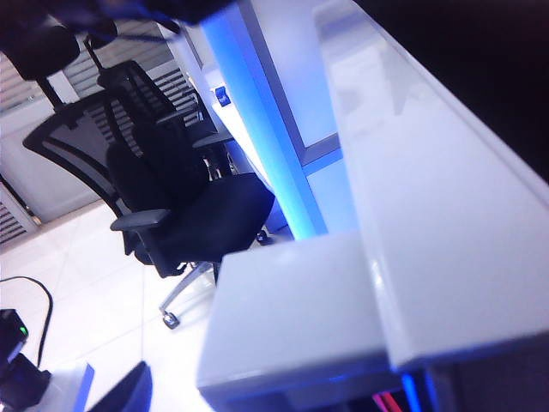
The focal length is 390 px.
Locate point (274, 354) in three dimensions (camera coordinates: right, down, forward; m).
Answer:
(-0.001, 0.025, 0.065)

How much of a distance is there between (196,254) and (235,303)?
125.2 centimetres

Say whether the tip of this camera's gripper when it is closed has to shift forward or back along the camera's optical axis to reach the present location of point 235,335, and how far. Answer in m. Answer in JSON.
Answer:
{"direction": "back", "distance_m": 0.025}

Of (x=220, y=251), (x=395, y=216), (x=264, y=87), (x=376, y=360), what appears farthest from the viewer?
(x=220, y=251)

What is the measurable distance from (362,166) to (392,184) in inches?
0.53

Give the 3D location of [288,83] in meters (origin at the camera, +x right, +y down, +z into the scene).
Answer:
(0.012, -0.156, 0.505)

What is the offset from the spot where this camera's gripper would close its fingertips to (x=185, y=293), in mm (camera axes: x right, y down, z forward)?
(-398, 351, 1601)

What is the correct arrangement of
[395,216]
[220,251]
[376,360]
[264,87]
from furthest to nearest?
[220,251] → [264,87] → [395,216] → [376,360]

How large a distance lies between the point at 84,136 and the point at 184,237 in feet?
1.63

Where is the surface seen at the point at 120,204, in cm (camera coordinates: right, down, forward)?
(-56.2, 0.0, 138.3)

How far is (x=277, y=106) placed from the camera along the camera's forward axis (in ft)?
1.66

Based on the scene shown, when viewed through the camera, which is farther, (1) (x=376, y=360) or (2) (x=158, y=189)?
(2) (x=158, y=189)

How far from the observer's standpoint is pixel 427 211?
81mm

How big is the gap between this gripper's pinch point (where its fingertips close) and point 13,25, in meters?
0.31

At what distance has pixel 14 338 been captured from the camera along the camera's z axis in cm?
52.1

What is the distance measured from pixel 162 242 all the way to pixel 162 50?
167.4 centimetres

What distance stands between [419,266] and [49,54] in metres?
1.45

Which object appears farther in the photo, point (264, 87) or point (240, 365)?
point (264, 87)

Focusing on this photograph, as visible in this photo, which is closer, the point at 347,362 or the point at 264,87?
the point at 347,362

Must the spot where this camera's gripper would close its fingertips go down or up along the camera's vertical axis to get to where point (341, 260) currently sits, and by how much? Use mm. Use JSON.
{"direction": "up", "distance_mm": 26}

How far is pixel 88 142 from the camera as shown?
1358 mm

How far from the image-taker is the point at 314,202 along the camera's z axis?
562 mm

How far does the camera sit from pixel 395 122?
118mm

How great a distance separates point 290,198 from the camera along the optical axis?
556 millimetres

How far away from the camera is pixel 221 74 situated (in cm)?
49.2

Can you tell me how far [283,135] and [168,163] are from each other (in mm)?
1055

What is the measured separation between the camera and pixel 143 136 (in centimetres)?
143.9
